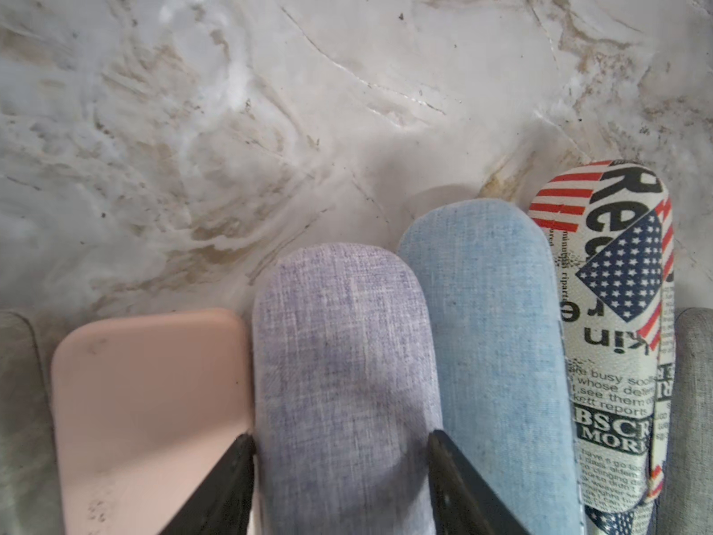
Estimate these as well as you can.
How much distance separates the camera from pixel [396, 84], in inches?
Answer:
6.6 inches
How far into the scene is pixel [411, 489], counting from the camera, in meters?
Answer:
0.086 meters
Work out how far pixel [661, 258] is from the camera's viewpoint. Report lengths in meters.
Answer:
0.137 meters
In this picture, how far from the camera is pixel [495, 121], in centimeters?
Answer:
18.6 centimeters
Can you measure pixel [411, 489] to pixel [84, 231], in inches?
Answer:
6.3 inches
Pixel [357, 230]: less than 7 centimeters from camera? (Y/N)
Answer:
N
